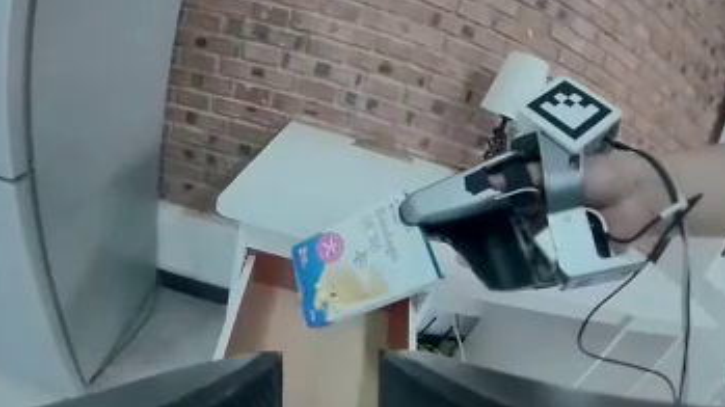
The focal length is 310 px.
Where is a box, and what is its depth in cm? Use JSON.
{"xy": [360, 266], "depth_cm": 26.6}
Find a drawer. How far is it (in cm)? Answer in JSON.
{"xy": [327, 378], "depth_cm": 48.7}
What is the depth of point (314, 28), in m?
0.81
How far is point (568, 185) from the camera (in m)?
0.18
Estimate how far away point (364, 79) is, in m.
0.86
